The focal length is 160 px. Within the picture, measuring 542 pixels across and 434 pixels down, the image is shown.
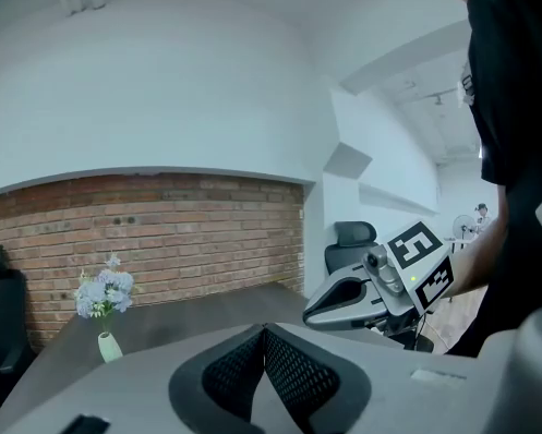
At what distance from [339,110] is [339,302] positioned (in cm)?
112.5

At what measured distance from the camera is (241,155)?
826 millimetres

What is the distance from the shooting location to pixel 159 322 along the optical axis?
522 mm

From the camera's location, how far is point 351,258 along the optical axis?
94.2cm

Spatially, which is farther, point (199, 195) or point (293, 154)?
point (293, 154)

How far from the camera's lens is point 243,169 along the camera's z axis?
0.83m

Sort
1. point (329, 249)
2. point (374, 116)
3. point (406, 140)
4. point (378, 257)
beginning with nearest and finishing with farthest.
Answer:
1. point (378, 257)
2. point (329, 249)
3. point (374, 116)
4. point (406, 140)

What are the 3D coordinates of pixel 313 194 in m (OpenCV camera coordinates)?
(0.288, -0.155, 1.107)

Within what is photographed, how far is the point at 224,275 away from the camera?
876 mm

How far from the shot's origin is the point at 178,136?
2.208 feet

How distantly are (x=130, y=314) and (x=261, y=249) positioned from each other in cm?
79.5

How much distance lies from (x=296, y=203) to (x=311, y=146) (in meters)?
0.40

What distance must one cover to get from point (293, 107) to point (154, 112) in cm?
83.5

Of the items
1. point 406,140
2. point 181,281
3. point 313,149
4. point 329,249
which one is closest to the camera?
point 181,281

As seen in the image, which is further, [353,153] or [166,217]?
[353,153]

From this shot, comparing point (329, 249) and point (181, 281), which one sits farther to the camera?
point (329, 249)

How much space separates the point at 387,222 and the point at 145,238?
239.7 cm

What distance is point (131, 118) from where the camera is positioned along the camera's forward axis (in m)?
0.56

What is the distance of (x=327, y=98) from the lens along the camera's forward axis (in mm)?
933

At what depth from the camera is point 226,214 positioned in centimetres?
90.7

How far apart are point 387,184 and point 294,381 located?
7.061 feet

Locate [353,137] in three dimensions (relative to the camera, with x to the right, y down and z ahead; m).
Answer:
(0.531, -0.520, 0.972)

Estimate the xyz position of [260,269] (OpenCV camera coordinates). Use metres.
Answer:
(-0.068, 0.331, 0.991)
